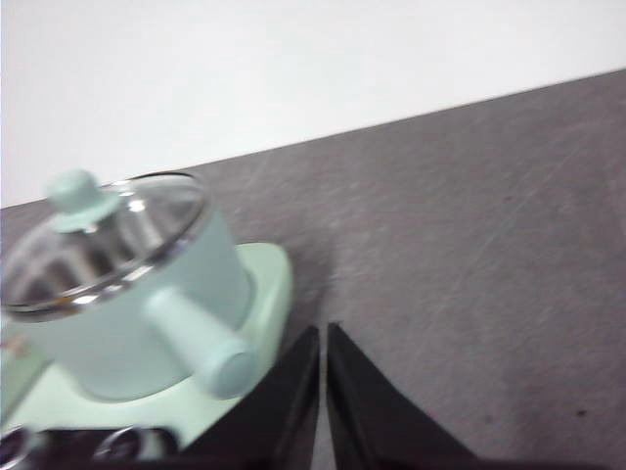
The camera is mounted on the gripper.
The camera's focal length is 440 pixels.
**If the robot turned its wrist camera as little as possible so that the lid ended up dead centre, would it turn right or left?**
left

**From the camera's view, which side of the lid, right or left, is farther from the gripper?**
left

